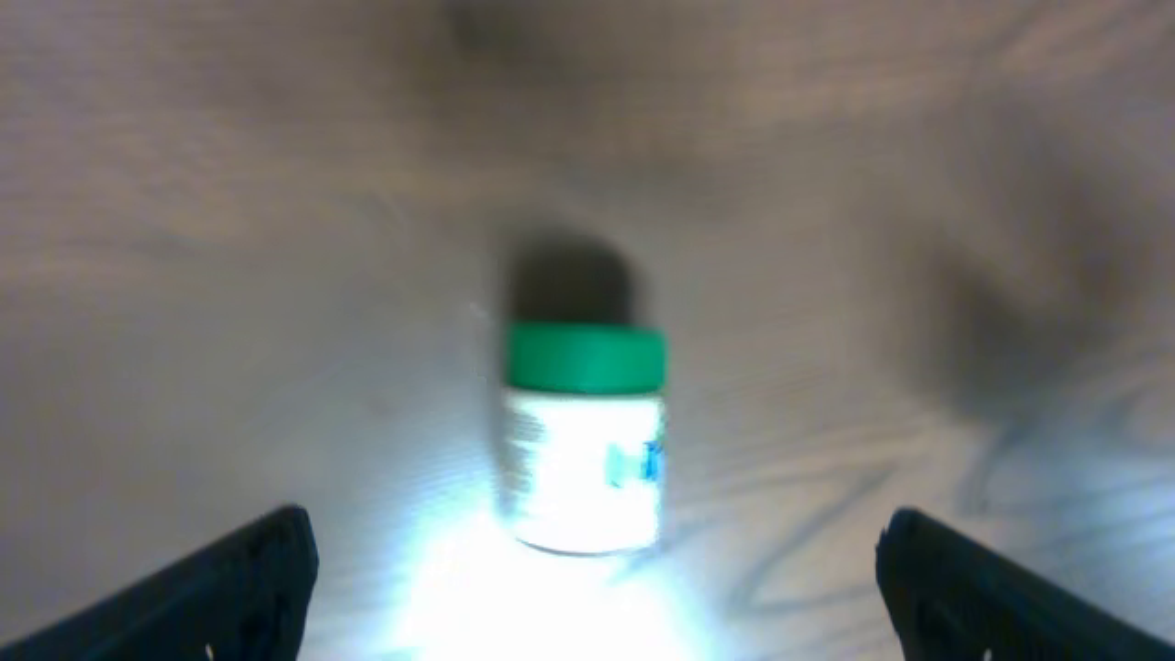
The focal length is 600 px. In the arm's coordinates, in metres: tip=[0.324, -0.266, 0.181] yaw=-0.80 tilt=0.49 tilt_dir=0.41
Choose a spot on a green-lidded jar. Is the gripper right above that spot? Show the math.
Green-lidded jar: at (584, 368)
Where the gripper would land: (523, 418)
Offset right in the picture ≈ 0.022 m
Offset up in the picture ≈ 0.019 m
Picture right, in the arm's axes = (cos(yaw), sin(yaw)) = (cos(-0.80), sin(-0.80)) = (0.697, -0.717)
Picture up, in the arm's axes = (-sin(yaw), cos(yaw)) = (0.717, 0.697)
Move = offset right × picture right + offset up × picture up = 0.022 × (0.697, -0.717) + 0.019 × (0.717, 0.697) = (0.029, -0.003) m
New position = tip + move = (0.324, -0.266) + (0.029, -0.003) = (0.353, -0.269) m
Length of the move = √(0.029² + (-0.003)²) = 0.029 m
Lined up (within 0.02 m)? 0.029 ≥ 0.02, so no
